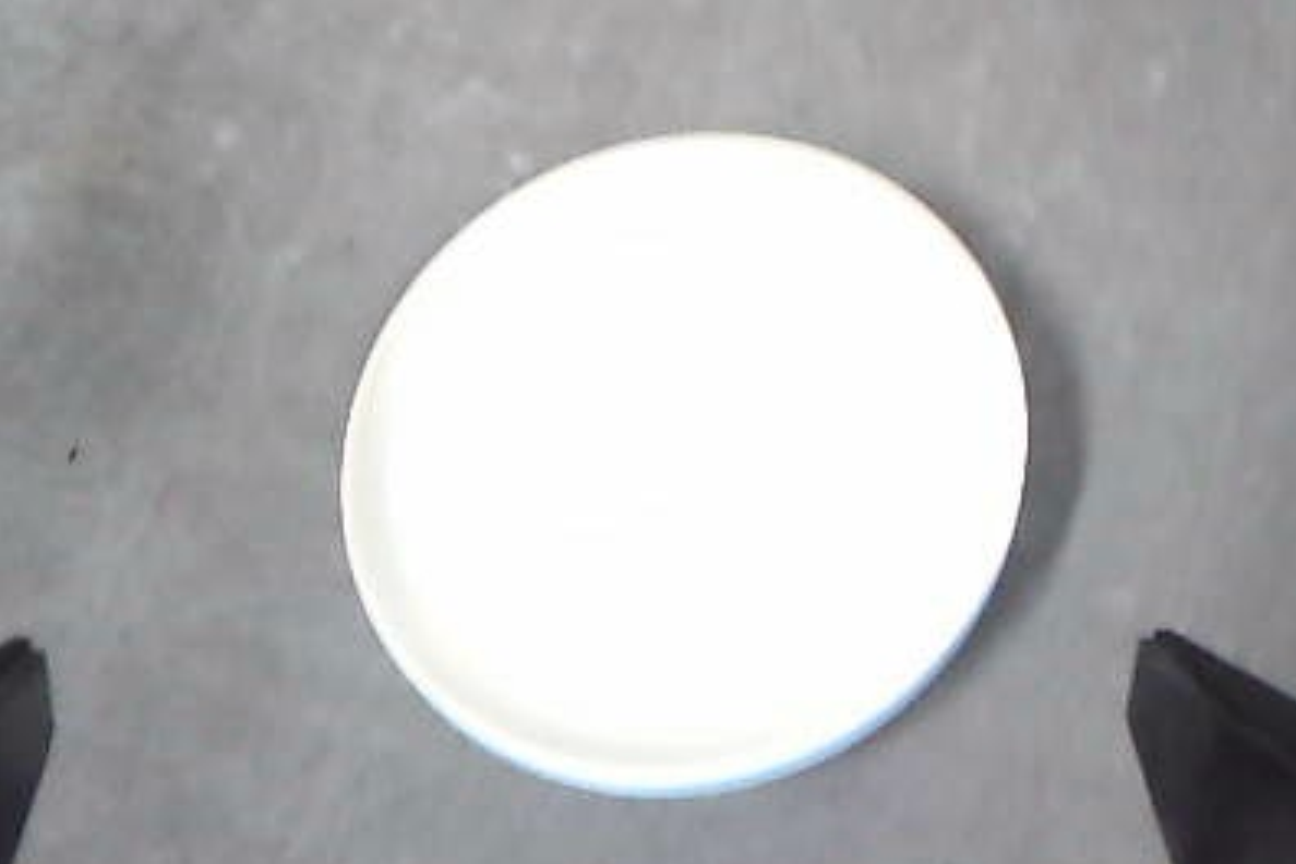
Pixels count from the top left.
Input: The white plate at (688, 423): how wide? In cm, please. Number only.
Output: 20.5
